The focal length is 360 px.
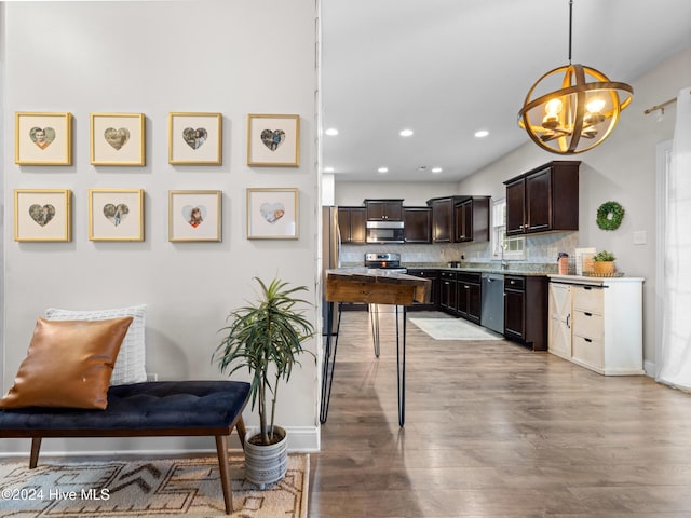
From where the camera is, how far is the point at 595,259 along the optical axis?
3744 millimetres

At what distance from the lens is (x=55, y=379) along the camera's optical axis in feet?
4.97

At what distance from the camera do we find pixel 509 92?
3.84 metres

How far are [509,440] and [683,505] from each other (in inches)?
29.6

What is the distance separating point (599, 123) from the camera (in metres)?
2.03

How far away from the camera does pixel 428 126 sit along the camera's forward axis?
16.1ft

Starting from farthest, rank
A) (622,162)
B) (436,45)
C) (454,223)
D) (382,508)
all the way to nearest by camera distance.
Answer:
(454,223)
(622,162)
(436,45)
(382,508)

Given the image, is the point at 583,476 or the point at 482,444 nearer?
the point at 583,476

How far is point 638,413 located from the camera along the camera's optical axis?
99.0 inches

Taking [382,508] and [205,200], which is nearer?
[382,508]

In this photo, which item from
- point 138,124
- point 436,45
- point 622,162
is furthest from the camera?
point 622,162

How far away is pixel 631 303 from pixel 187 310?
3.91 m

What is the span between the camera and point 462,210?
23.8 feet

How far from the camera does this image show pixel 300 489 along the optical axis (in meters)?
1.66

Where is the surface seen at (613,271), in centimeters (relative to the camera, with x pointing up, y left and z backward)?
(-13, -276, -368)

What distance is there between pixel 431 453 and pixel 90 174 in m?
2.44

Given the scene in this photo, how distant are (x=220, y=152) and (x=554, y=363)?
3.83m

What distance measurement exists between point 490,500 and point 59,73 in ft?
10.1

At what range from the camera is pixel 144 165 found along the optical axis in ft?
6.48

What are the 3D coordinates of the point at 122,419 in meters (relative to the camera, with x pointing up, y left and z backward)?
(-0.66, 0.92, -1.48)

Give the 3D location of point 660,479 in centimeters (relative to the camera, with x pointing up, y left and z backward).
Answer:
(-108, -154, -175)

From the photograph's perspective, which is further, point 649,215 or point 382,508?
point 649,215

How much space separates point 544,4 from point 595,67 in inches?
51.5
